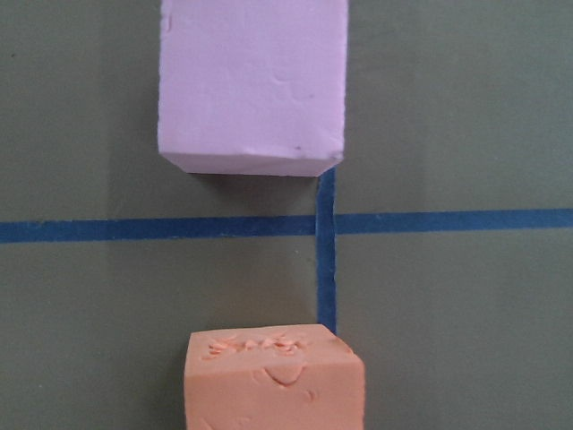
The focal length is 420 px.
(1) the camera and the pink block at <252, 85> less than 30 cm apart? (Y/N)
Solution: Y
(2) What is the distance between the camera and the orange block at <273, 381>?
Solution: 13.5 cm
(3) What's the range from the camera to the spot at <523, 49>?
Solution: 20.9 cm
(4) Can you tell how far the spot at <524, 285> is from the camera?
Solution: 20.9 cm
(5) Report the depth difference of the spot at <562, 72> with respect to the spot at <289, 387>.
Solution: 7.5 cm
(6) how far away is the pink block at <252, 85> from the orange block at <273, 381>
Solution: 9.7 cm
(7) How far does the camera sit from the spot at <101, 78>?
Solution: 19.1 cm
